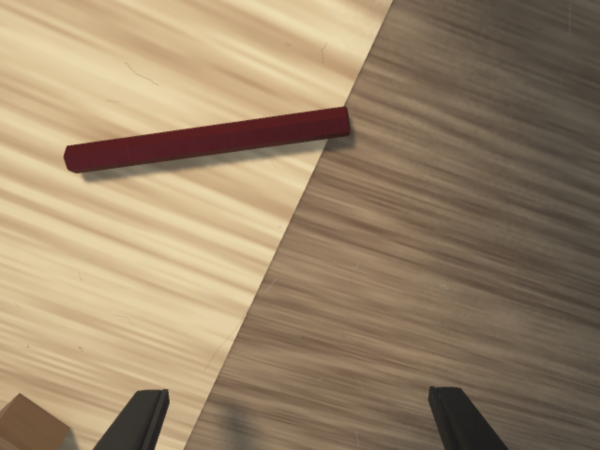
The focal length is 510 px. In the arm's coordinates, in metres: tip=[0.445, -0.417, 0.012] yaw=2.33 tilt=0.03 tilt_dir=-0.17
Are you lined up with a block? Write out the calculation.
Block: pixel (29, 427)
Spot straight below the gripper: (301, 299)
Gap right in the image ~ -0.099 m
Gap up in the image ~ -0.046 m
Image right, in the arm's axes = (cos(yaw), sin(yaw)) = (cos(2.33), sin(2.33)) = (-0.688, 0.725)
Image up, in the arm's axes = (-sin(yaw), cos(yaw)) = (-0.725, -0.688)
Move = gap right * image right + gap up * image up = -0.099 * (-0.688, 0.725) + (-0.046) * (-0.725, -0.688) = (0.101, -0.040) m
New position = tip + move = (0.445, -0.417) + (0.101, -0.040) = (0.546, -0.457) m
Length of the move = sqrt(0.101**2 + (-0.040)**2) = 0.109 m
Lined up (within 0.02 m)? 0.109 >= 0.02, so no
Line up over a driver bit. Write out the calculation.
Driver bit: pixel (208, 140)
Spot straight below the gripper: (301, 299)
Gap right in the image ~ -0.026 m
Gap up in the image ~ 0.058 m
Image right, in the arm's axes = (cos(yaw), sin(yaw)) = (cos(2.33), sin(2.33)) = (-0.688, 0.725)
Image up, in the arm's axes = (-sin(yaw), cos(yaw)) = (-0.725, -0.688)
Move = gap right * image right + gap up * image up = -0.026 * (-0.688, 0.725) + 0.058 * (-0.725, -0.688) = (-0.024, -0.059) m
New position = tip + move = (0.445, -0.417) + (-0.024, -0.059) = (0.421, -0.476) m
Length of the move = sqrt((-0.024)**2 + (-0.059)**2) = 0.064 m
Lined up to begin with (within 0.02 m)? 0.064 >= 0.02, so no
